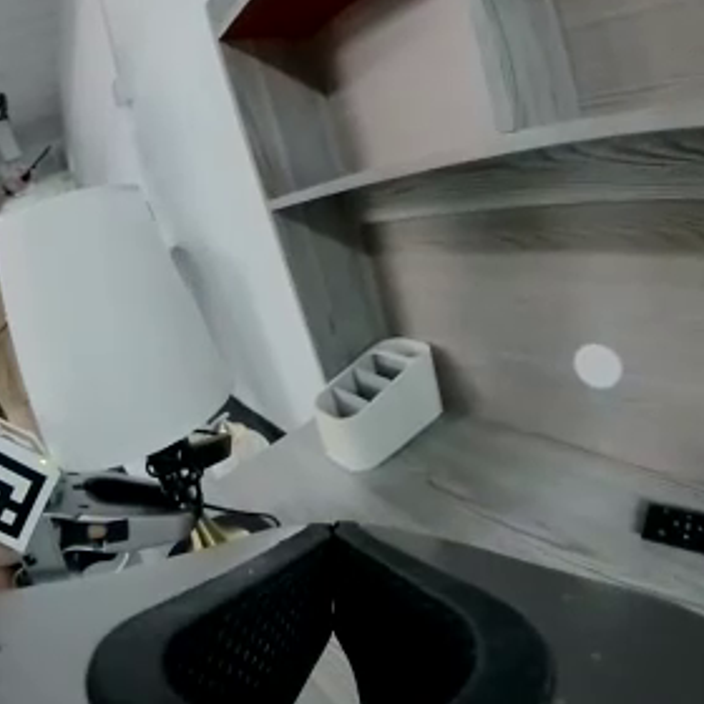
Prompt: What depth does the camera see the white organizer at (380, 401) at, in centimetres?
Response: Somewhere near 46.3 centimetres.

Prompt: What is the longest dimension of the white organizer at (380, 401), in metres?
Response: That's around 0.184 metres.

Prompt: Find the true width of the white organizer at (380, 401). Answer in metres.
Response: Around 0.131 metres across.

